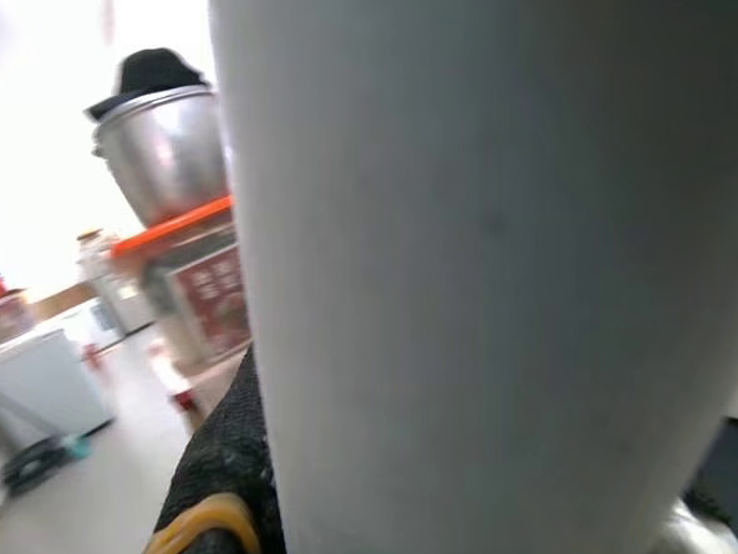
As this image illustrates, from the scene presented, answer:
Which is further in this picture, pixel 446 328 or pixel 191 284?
pixel 191 284

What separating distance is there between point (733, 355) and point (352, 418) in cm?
4.0

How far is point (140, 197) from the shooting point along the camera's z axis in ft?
3.127

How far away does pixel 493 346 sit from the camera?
0.160 feet

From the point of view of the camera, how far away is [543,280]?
0.156 feet

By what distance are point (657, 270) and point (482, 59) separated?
25 mm

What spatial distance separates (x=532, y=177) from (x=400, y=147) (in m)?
0.012

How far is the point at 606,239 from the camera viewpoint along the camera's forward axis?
47mm

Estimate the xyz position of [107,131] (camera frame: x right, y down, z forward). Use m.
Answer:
(-0.484, -0.270, 0.933)

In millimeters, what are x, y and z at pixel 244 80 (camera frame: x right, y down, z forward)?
(-12, -20, 51)

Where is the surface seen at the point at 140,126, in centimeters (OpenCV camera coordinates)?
(-42.2, -27.8, 93.0)

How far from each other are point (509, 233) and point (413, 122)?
0.013 metres

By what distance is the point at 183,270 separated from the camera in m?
0.916

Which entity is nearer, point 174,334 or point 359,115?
point 359,115

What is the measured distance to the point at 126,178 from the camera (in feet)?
3.099

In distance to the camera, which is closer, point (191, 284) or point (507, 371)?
point (507, 371)

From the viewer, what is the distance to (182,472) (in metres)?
0.072

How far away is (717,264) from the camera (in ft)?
0.159

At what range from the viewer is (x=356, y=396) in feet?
0.173

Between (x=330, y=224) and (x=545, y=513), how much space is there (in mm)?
38

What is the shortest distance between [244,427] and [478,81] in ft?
0.181
